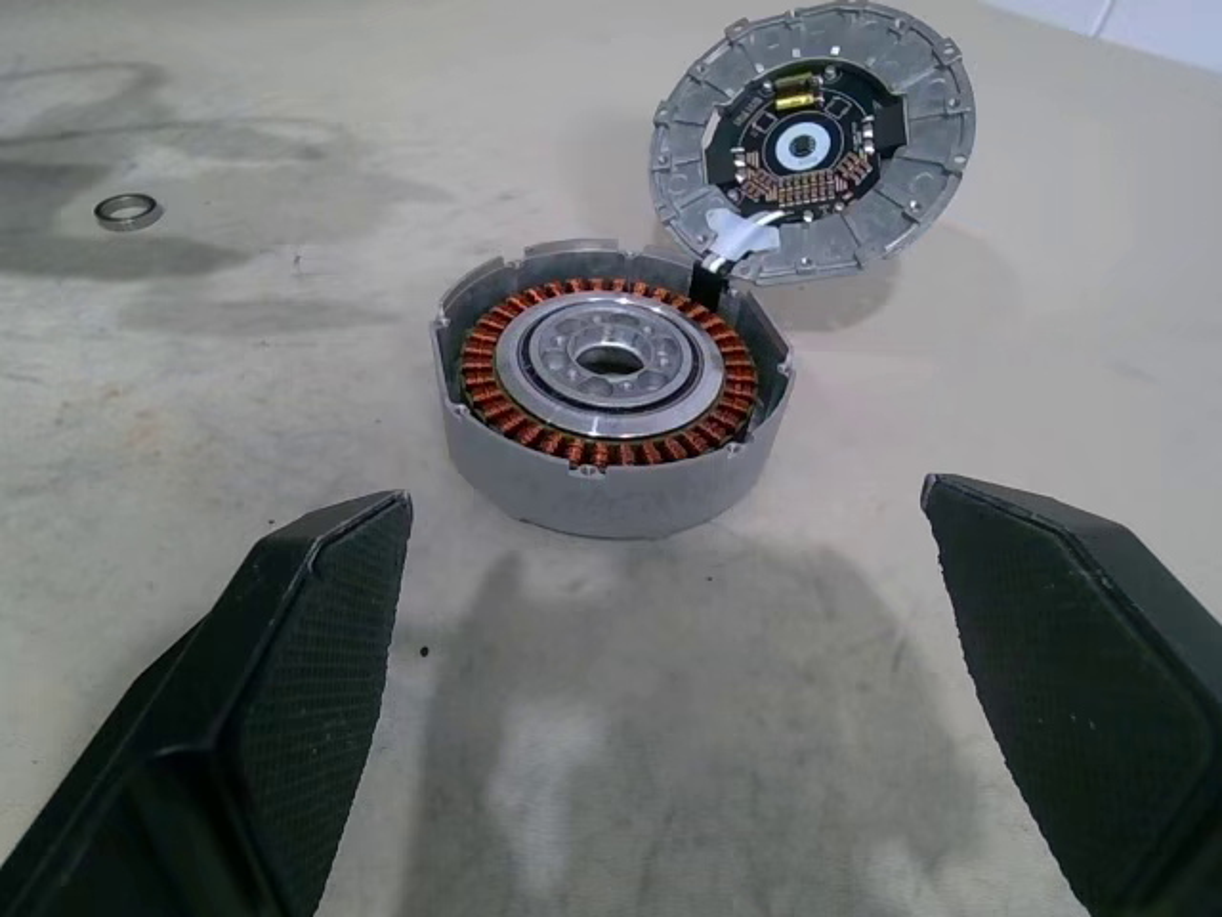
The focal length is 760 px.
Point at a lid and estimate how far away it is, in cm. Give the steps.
Position in the image: (812, 142)
Opposite edges: (652, 170), (974, 114)
Size in the image = sqrt((974 - 652)**2 + (170 - 114)**2) = 327 px
Actual size ~ 8.6 cm
Distance from the camera = focal length * actual size / size in the image = 760 * 8.6 / 327 = 20.0 cm
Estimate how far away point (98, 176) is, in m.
0.29
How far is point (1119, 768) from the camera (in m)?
0.07
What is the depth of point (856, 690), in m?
0.15
